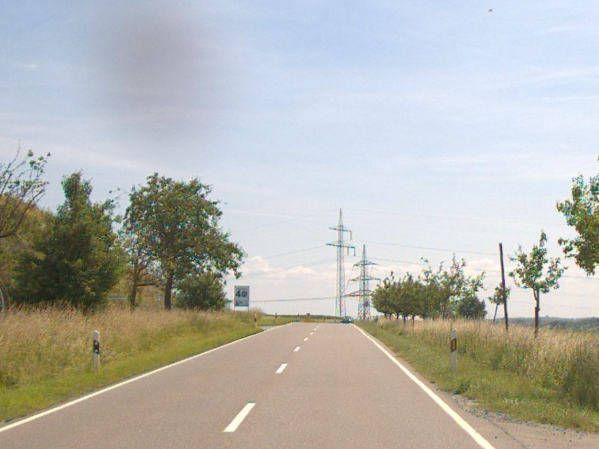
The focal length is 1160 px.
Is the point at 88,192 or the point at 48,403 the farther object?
the point at 88,192

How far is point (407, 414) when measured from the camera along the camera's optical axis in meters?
16.4

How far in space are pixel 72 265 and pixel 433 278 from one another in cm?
2724

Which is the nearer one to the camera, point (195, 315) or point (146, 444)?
point (146, 444)

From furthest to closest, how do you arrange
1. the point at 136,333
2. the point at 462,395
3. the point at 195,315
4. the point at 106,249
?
1. the point at 195,315
2. the point at 106,249
3. the point at 136,333
4. the point at 462,395

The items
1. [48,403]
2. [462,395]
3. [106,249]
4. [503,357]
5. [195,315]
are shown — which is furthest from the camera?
[195,315]

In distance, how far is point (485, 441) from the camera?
1311 cm

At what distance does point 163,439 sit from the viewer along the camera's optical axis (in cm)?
1351

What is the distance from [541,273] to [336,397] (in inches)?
526

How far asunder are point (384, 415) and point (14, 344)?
37.2 feet

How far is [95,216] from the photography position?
39370 millimetres

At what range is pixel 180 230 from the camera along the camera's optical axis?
196 ft

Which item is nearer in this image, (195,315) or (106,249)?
(106,249)

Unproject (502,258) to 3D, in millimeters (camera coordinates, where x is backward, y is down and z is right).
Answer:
(-36386, 1017, 6397)

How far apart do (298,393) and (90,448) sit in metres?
7.91

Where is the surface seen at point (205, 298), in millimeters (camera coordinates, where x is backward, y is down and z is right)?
(-72379, 4403, -5844)

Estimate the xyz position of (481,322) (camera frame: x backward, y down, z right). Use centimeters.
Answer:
(-3559, 288, 564)

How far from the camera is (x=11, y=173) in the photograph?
98.9ft

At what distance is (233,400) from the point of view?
18803 millimetres

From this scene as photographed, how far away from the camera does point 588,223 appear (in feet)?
68.8

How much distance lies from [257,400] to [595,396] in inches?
215

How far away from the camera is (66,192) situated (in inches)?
1577

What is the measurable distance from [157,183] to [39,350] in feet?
120
